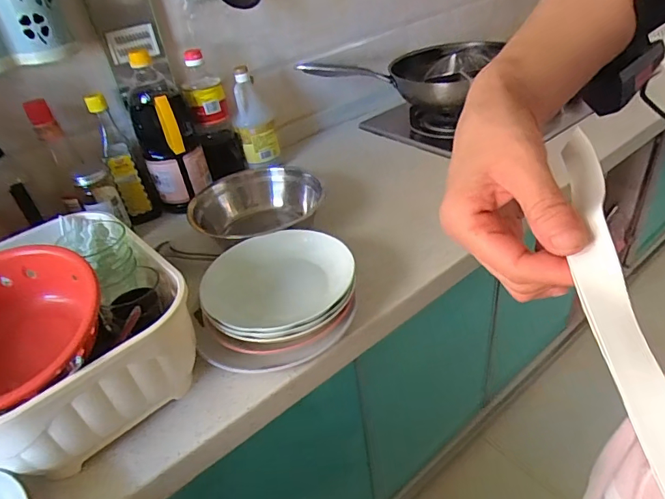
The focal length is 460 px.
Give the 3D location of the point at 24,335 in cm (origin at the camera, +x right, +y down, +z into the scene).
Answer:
(-33.2, 9.2, 49.5)

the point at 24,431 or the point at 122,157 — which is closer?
the point at 24,431

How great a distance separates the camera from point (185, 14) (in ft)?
2.783

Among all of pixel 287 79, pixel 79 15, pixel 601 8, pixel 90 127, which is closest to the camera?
pixel 601 8

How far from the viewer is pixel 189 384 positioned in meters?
0.547

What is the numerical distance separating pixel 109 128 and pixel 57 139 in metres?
0.090

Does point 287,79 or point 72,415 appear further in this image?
point 287,79

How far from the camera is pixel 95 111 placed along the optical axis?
0.783 meters

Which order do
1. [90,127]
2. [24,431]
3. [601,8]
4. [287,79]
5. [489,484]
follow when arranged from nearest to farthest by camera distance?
[601,8] < [24,431] < [90,127] < [287,79] < [489,484]

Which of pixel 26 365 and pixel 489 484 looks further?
pixel 489 484

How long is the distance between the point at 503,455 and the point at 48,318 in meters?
1.136

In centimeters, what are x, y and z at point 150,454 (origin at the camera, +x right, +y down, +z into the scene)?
(-19.7, 22.2, 49.8)

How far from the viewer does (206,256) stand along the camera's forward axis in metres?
0.732

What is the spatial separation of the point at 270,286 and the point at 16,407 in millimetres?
296

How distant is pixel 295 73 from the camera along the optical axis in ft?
3.334

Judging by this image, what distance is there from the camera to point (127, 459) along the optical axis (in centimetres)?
49.6

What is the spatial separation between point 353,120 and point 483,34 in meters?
0.564

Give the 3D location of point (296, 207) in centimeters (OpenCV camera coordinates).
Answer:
(-6.8, -7.8, 85.4)

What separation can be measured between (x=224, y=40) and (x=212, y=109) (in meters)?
0.158

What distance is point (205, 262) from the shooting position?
2.447 feet

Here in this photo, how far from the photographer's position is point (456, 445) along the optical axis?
1.184 metres

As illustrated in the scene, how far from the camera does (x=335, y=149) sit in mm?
1045

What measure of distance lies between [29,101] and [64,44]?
118mm
